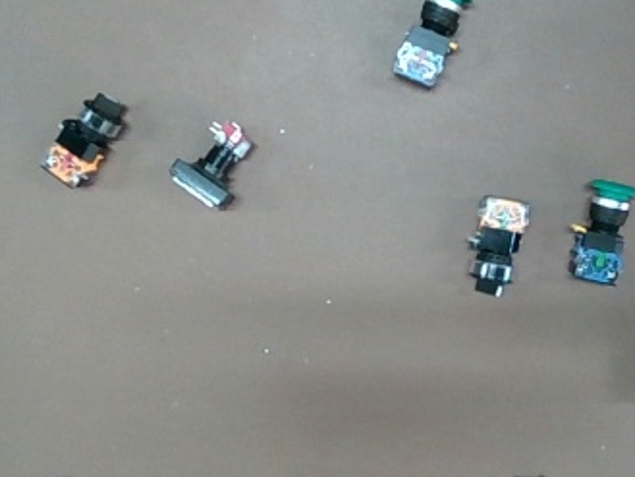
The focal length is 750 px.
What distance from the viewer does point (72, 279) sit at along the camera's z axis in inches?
25.47

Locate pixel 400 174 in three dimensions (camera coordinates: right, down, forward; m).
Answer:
(0.068, -0.052, 0.609)

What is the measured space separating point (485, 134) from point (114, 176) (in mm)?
310

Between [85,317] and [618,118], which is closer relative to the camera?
[618,118]

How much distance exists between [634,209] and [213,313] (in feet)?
1.169

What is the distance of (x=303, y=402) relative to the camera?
0.635 meters

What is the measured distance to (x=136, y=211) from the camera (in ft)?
2.083

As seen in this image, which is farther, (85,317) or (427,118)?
(85,317)

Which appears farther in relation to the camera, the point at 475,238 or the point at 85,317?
the point at 85,317

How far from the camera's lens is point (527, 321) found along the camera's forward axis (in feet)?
1.997

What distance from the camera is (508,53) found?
59.1 cm

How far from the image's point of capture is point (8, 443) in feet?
2.190

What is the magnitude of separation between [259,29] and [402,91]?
5.01 inches

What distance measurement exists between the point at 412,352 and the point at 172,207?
0.234m

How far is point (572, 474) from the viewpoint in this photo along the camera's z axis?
2.022ft

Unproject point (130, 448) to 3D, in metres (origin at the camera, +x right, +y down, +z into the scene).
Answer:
(-0.162, 0.183, 0.656)

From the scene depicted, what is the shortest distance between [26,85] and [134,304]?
206 millimetres

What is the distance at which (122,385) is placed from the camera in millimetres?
651

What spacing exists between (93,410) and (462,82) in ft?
1.376

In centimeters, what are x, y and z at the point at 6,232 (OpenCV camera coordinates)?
(-26.7, -0.5, 64.9)

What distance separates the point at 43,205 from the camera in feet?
2.111
